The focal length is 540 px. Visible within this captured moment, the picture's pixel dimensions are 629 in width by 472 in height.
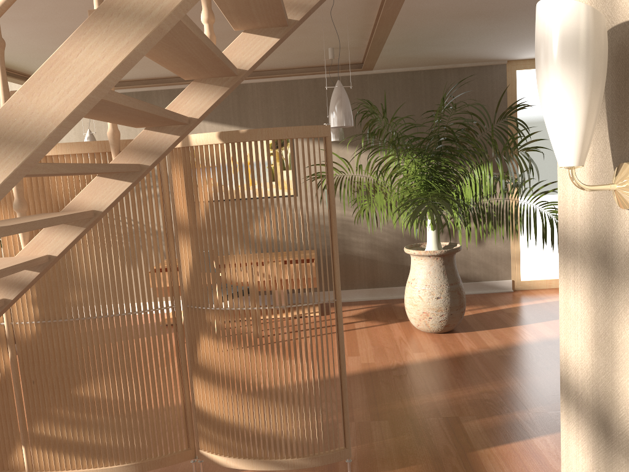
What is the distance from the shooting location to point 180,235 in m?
2.51

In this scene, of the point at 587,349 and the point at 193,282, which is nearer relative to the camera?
the point at 587,349

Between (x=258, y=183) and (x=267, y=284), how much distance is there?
0.44 metres

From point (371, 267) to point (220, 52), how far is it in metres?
4.30

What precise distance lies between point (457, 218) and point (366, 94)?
6.28ft

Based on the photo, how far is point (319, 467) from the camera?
2.68 metres

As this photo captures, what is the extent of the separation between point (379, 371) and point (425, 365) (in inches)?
13.7

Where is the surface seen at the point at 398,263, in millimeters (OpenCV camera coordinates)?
(901, 300, 5853)

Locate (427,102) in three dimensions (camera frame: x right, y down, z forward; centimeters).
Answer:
(117, -138, 563)

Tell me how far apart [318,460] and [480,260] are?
383cm

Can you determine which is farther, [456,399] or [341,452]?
[456,399]

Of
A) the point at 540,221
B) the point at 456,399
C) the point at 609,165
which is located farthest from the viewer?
the point at 540,221

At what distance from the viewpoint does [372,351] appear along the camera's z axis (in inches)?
168

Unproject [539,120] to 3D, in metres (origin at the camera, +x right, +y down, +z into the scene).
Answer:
(2.33, -1.20, 5.64)

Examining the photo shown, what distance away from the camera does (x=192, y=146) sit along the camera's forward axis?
94.2 inches

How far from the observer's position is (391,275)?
5.87 meters

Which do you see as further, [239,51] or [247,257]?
[247,257]

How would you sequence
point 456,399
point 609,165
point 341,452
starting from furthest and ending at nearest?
1. point 456,399
2. point 341,452
3. point 609,165

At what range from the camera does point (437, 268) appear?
4.46m

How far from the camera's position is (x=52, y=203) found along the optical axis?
2385mm

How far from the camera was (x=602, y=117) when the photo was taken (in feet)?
3.30

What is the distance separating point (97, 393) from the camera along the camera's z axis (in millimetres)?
2494

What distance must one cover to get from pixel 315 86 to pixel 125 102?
4.36m
